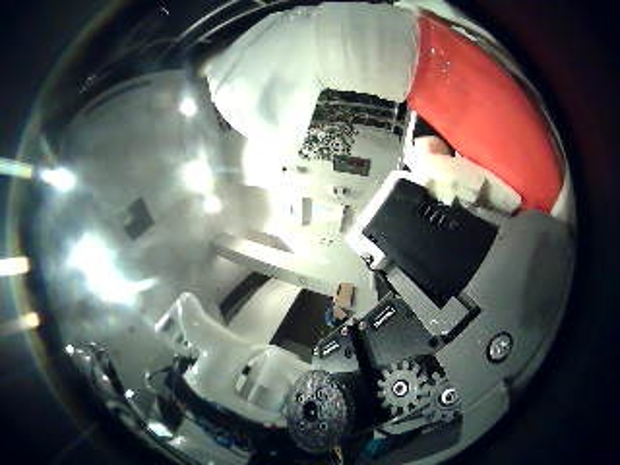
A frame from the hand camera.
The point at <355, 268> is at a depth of 112.6 in.
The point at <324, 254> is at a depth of 135.2 in.
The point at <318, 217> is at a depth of 131.9 in.
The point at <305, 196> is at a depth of 122.8 in.
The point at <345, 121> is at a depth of 57.6 in.
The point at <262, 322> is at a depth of 122.8 in.
